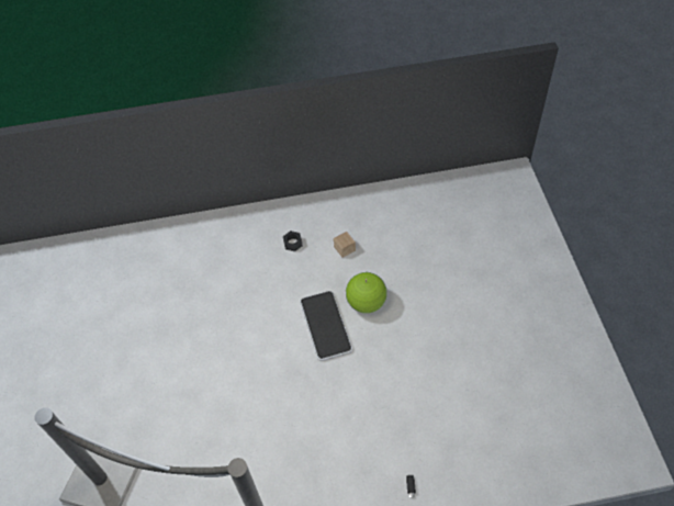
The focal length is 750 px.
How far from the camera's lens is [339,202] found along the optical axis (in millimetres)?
1673

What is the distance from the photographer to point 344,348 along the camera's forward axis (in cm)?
144.9

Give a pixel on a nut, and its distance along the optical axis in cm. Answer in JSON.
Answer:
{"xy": [292, 245], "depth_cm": 158.4}

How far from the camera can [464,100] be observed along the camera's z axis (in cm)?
154.3

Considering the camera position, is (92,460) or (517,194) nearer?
(92,460)

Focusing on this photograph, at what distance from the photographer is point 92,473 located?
1.261m

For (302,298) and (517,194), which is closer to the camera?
(302,298)

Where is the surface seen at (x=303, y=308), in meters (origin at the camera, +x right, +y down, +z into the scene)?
(-0.068, 0.113, 1.505)

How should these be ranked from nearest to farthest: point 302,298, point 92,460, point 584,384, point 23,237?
point 92,460 < point 584,384 < point 302,298 < point 23,237

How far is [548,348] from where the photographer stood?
1439mm

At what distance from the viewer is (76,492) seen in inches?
51.20

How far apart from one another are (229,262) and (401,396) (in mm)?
470

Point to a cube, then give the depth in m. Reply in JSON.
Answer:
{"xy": [344, 244], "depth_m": 1.563}

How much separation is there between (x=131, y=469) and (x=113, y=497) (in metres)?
0.055

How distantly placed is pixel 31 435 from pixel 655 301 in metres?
1.914

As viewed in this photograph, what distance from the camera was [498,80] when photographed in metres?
1.516

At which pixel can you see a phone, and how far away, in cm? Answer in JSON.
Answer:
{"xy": [325, 326], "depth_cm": 147.9}

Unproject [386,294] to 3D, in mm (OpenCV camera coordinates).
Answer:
(99, 83, 1479)

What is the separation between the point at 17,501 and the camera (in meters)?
1.311

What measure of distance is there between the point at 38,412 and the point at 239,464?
1.048 ft
